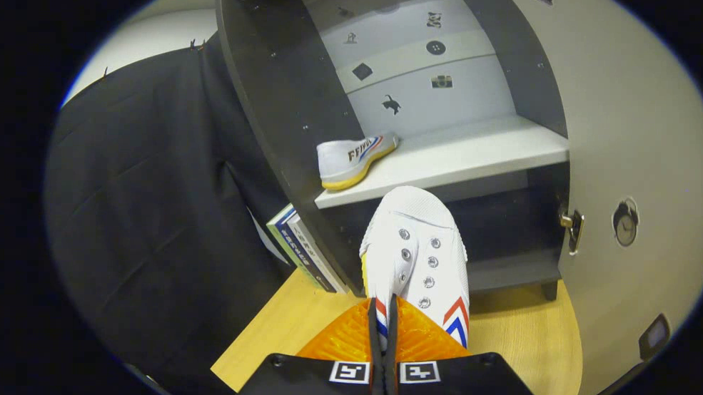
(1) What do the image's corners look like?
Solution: Dark, with fisheye-style vignetting.
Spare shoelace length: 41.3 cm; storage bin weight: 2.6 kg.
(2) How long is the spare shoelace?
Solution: The spare shoelace is 41.3 cm long.
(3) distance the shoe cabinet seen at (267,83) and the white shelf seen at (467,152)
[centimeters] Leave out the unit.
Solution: 29.4
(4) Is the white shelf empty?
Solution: No, a shoe is on it.
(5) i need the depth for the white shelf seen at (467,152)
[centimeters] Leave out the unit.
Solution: 26.8
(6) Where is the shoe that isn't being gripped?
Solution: It is on the white shelf inside the dark-framed cabinet.
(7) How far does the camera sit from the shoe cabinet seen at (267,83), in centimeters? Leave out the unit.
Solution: 28.0
